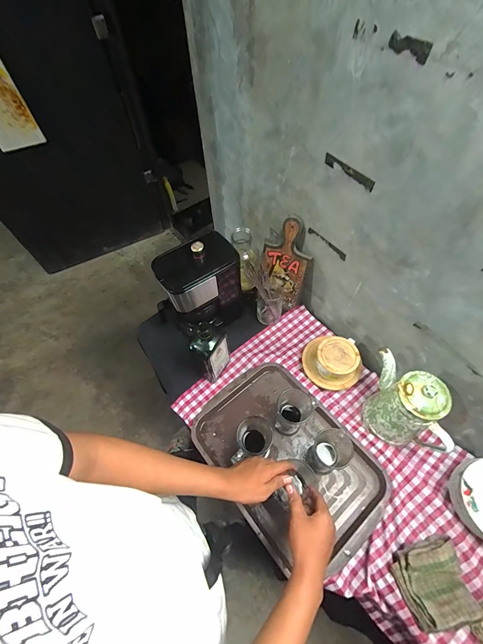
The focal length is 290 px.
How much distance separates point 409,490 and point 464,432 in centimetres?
18.9

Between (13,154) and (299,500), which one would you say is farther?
(13,154)

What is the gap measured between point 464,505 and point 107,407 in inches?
59.12

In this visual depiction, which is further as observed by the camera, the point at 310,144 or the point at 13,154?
the point at 13,154

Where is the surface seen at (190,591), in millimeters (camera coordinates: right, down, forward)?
(-68, 360, 385)

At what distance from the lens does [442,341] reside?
0.59 meters

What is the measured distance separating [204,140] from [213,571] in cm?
118.3

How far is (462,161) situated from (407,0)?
209 millimetres

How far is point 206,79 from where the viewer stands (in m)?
0.80

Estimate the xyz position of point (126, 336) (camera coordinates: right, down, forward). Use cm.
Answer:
(-66.9, 8.6, 167.9)

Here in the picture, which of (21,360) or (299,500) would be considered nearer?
(299,500)

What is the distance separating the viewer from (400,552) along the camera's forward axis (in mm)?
559

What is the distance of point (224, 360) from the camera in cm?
76.9

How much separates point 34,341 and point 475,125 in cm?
206.4

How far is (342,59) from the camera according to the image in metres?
0.46

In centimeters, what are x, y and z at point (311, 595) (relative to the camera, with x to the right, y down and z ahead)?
(9.8, 38.3, 40.4)

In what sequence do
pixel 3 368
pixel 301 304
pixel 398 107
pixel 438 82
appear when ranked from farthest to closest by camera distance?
pixel 3 368
pixel 301 304
pixel 398 107
pixel 438 82

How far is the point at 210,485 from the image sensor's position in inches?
18.67

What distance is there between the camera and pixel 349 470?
0.68 metres

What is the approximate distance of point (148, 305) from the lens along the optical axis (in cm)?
197.4

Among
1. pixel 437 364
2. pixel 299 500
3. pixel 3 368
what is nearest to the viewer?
pixel 299 500

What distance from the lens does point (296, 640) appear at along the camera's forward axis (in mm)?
366

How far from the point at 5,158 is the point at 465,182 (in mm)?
1828
